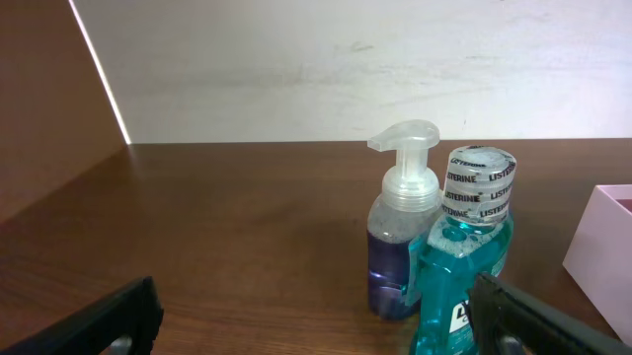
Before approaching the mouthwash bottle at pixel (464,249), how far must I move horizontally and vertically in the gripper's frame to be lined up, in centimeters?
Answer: right 7.6, then down 3.2
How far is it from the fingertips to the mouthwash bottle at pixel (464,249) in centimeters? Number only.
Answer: 10.1
